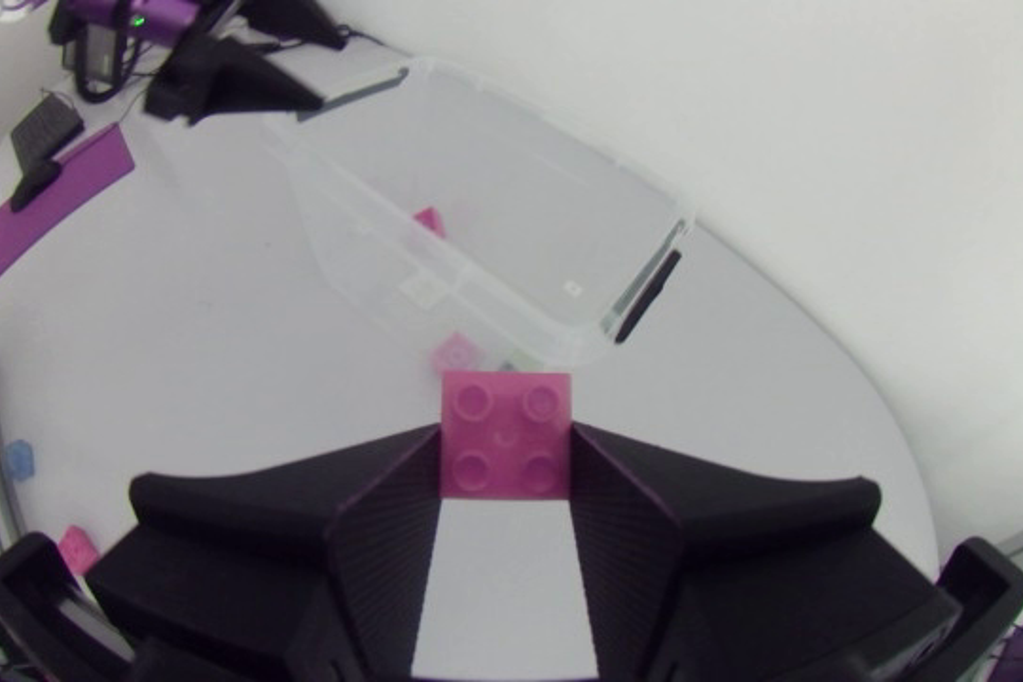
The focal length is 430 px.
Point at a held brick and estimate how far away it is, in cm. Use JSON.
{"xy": [504, 436], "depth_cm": 9.6}
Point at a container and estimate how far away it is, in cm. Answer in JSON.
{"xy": [548, 226], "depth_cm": 37.9}
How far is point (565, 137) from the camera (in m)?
0.321
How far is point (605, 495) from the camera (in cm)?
6.9
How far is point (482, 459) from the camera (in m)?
0.094
